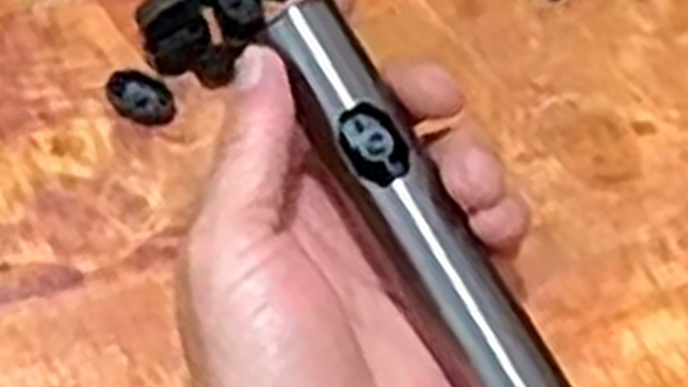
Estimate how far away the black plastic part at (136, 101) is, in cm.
45.9
